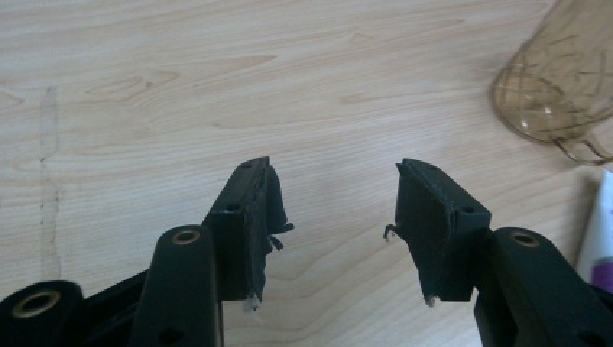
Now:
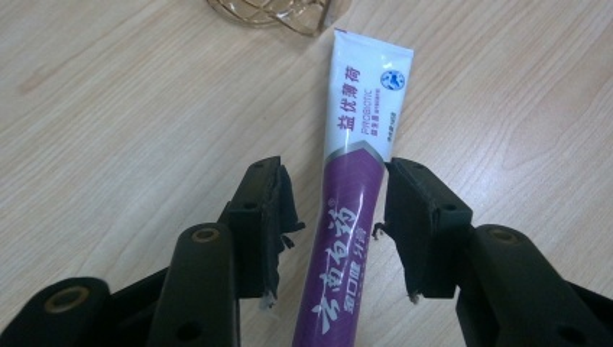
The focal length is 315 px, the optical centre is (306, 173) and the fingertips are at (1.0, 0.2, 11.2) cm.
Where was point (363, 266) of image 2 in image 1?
out of view
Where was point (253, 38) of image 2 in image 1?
[523, 145]
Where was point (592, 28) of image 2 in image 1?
out of view
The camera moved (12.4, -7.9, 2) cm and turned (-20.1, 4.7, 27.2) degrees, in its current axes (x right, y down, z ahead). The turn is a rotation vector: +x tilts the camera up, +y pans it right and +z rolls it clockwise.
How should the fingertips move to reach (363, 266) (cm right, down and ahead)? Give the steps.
Same point in image 1: out of view, so can't triangulate
Depth by eye ≈ 14.2 cm
Right of the camera = (x - centre x) · depth / focal length = (363 - 306) · 14.2 / 315 = 2.6 cm
Down from the camera = (y - centre y) · depth / focal length = (266 - 173) · 14.2 / 315 = 4.2 cm
Offset = (right, down, depth) - fingertips = (2.6, 4.2, 14.2) - (1.0, 0.2, 11.2) = (1.6, 4.0, 3.0) cm
If I closed now, would that point be between the fingertips? no
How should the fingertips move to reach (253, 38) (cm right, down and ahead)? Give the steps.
Same point in image 1: (523, 145)
Lens distortion: small
Without the rotation = (523, 145) rotated by (20.1, -4.7, -27.2) degrees = (451, -72)
Parallax in x = 451 - 253 = 198 px
Pixels from centre = 451 - 306 = 145 px
Depth = (focal length · move right - pixels from centre · move ahead) / parallax = (315 · 12.4 - 145 · 2) / 198 = (3906 - 290) / 198 = 3616 / 198 = 18.3 cm
Right of the camera = (x - centre x) · depth / focal length = (253 - 306) · 18.3 / 315 = -3.1 cm
Down from the camera = (y - centre y) · depth / focal length = (38 - 173) · 18.3 / 315 = -7.8 cm
Offset = (right, down, depth) - fingertips = (-3.1, -7.8, 18.3) - (1.0, 0.2, 11.2) = (-4.1, -8.0, 7.1) cm
If I closed now, would that point be between the fingertips? no
